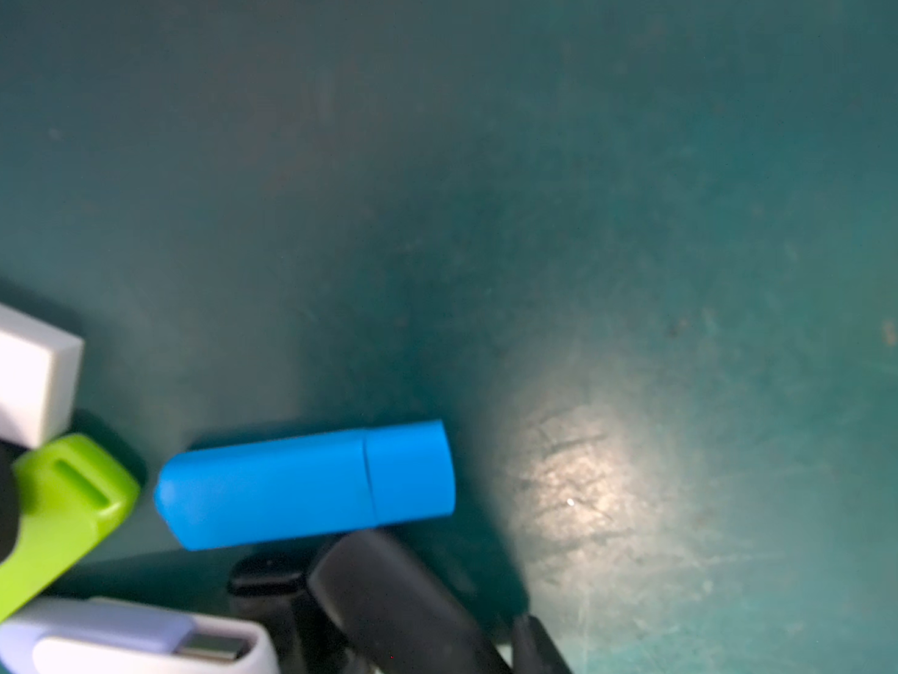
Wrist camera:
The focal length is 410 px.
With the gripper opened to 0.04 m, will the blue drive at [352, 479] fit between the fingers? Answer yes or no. yes
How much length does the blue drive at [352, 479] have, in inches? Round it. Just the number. 2
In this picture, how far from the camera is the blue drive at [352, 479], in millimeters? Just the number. 72
